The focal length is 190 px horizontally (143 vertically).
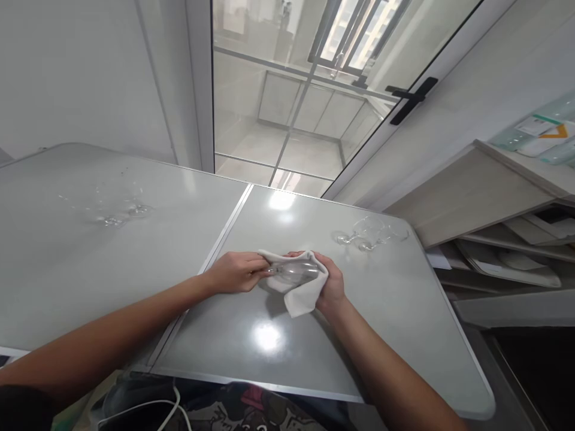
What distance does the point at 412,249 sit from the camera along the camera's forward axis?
0.581 meters

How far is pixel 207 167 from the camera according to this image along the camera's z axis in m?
1.004

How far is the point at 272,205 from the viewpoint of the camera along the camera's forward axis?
3.444 m

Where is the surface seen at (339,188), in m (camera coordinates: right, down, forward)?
(0.286, -0.197, 1.048)

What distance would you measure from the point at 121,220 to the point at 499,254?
144.6 cm

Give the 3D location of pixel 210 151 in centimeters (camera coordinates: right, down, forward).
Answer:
(-39.9, -44.1, 93.4)

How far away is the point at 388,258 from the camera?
0.541 m

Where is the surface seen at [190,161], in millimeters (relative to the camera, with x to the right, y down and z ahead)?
(-501, -372, 933)

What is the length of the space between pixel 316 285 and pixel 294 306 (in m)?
0.058

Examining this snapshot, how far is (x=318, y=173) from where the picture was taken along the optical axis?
2.064 meters

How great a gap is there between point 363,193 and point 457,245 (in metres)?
0.500

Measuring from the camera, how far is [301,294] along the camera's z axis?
316 mm

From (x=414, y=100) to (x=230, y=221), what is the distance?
0.816 m

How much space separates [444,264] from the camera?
0.803 meters

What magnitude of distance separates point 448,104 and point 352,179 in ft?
1.498

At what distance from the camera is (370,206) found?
0.841m

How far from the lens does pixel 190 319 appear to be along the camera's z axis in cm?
31.8
